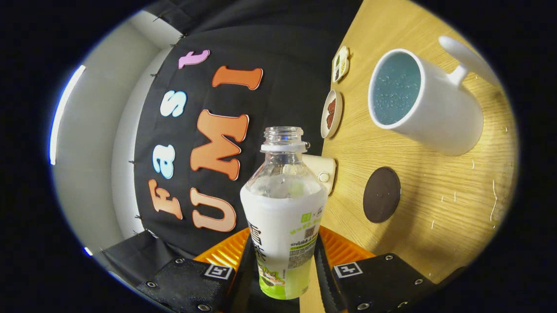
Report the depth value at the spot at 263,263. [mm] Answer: 105 millimetres
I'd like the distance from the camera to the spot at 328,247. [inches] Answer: 3.8 inches
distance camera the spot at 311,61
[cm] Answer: 71.4 centimetres
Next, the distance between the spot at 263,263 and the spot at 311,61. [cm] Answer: 94.4 centimetres
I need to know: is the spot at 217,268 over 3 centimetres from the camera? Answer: Yes
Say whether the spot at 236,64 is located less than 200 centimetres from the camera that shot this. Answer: Yes
